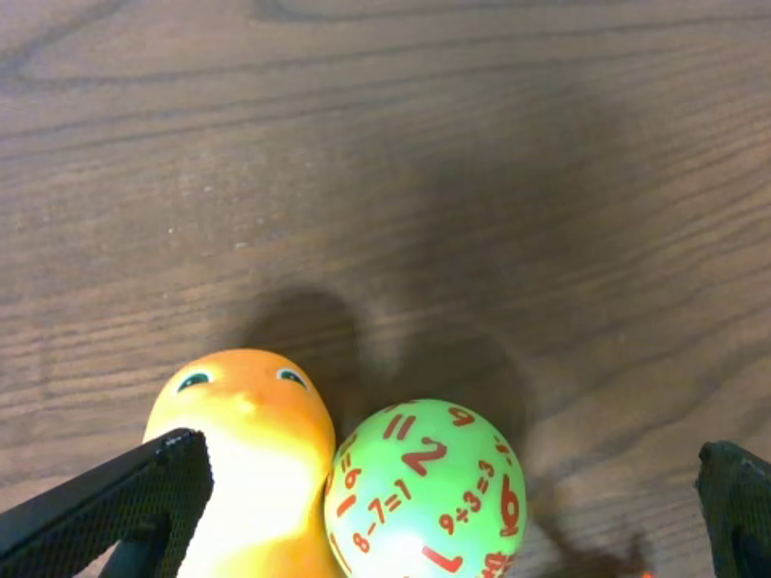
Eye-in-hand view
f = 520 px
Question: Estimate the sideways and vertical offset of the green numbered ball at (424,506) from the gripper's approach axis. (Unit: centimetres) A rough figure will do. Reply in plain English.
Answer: In the gripper frame, pointing the fingers straight at the green numbered ball at (424,506) calls for a shift of 1 centimetre to the left and 4 centimetres down.

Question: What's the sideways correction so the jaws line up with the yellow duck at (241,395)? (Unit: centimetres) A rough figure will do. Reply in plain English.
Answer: Seen from the wrist camera, the yellow duck at (241,395) is offset from the fingertips by 6 centimetres to the left.

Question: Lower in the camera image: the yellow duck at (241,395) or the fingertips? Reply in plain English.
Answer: In the camera image, the fingertips appear lower than the yellow duck at (241,395).

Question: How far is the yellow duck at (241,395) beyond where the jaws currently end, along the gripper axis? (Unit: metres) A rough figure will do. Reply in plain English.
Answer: Measured along the approach axis, the fingertips are short of the yellow duck at (241,395) by 0.06 metres.

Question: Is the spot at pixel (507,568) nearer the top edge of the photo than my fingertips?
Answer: No.

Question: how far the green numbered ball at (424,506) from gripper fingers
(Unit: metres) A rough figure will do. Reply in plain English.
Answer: Right now, the green numbered ball at (424,506) is 0.06 metres from the gripper tips.

